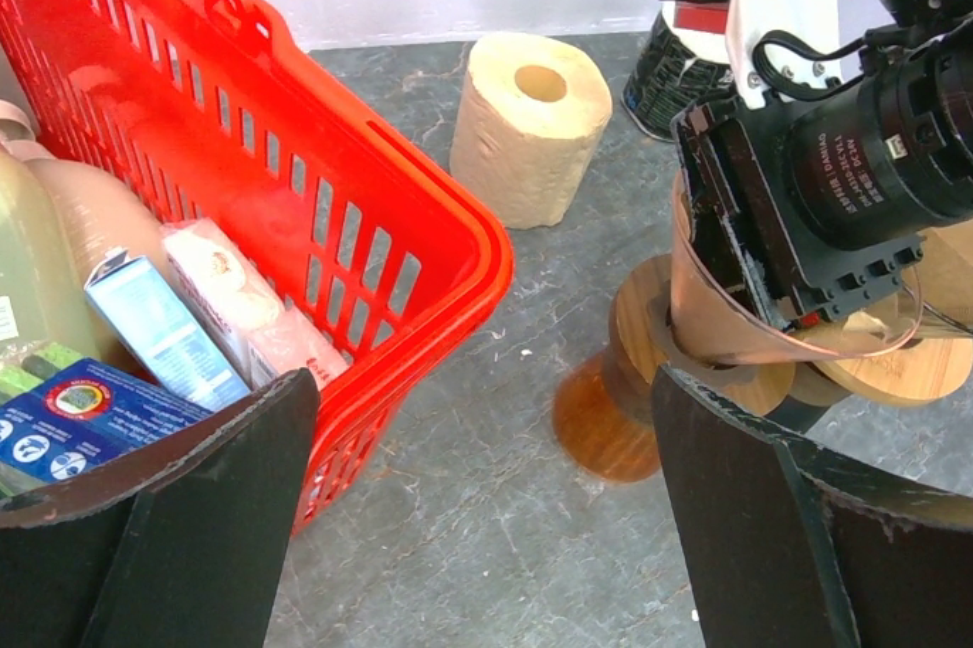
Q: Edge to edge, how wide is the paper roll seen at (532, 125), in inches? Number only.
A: 4.2
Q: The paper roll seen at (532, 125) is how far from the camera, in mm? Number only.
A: 423
